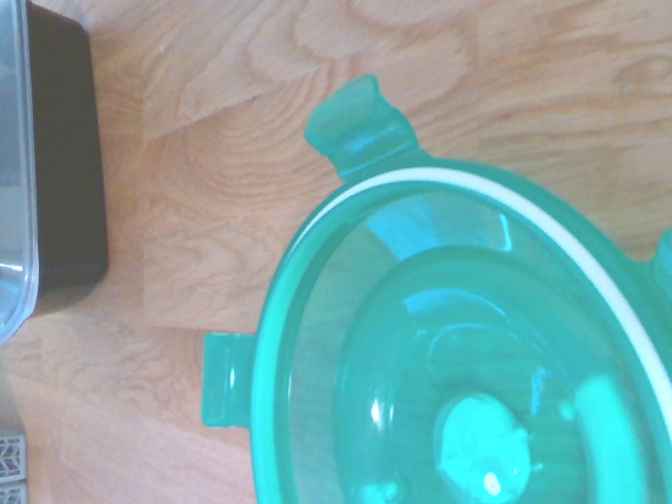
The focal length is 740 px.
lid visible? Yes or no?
yes
